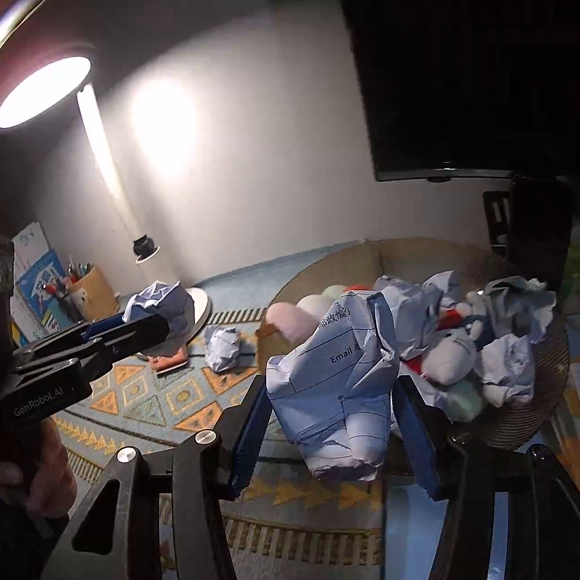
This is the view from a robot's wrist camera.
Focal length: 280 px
Q: Is it false that the ribbed brown bowl located at (412, 259) sits right of the photo's centre?
A: no
Q: Is the pixel column number of the ribbed brown bowl located at (412, 259) higher than that of the image's centre column?
A: yes
